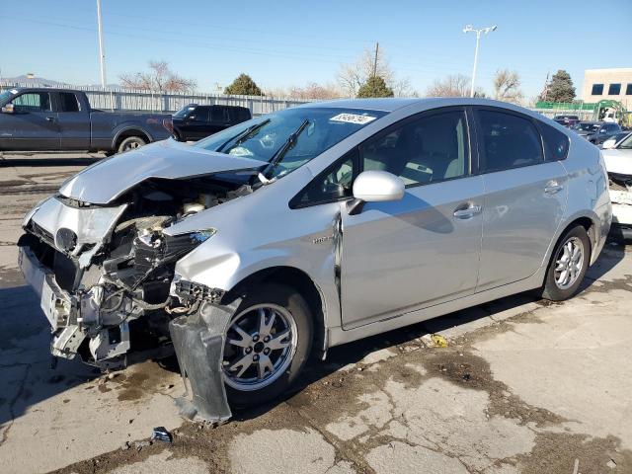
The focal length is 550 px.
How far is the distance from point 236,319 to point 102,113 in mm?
12752

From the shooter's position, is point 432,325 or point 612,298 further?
point 612,298

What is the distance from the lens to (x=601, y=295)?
5566 mm

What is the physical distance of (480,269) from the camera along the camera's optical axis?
164 inches

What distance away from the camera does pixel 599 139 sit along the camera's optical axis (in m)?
23.0

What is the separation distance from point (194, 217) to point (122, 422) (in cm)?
122

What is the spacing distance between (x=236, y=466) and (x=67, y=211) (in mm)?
1950

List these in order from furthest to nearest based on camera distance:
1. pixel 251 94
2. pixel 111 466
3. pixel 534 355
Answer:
pixel 251 94
pixel 534 355
pixel 111 466

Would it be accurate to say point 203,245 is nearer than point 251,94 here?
Yes

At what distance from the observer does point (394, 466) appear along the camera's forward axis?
2805mm

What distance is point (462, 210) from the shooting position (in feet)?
12.8

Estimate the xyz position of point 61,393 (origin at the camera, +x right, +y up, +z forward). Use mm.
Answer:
(-1560, -960, 3355)

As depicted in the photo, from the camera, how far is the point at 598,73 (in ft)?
254

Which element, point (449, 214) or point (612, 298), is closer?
point (449, 214)

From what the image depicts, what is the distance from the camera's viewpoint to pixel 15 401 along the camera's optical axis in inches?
128

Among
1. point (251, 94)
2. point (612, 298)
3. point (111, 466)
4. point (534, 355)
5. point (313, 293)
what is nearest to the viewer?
point (111, 466)

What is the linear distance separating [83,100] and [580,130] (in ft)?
81.6

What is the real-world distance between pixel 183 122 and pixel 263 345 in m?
18.0

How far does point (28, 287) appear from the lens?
5.00 m

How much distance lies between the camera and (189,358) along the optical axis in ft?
9.61

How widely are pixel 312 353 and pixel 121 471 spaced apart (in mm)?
1481

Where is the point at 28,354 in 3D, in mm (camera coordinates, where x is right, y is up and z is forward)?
(-2002, -814, 3805)

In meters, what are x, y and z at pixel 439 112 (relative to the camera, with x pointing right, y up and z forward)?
(0.91, 0.91, 4.00)
